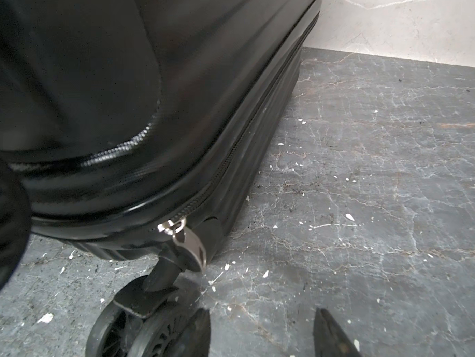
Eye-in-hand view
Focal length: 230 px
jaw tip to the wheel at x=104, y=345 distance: 114mm
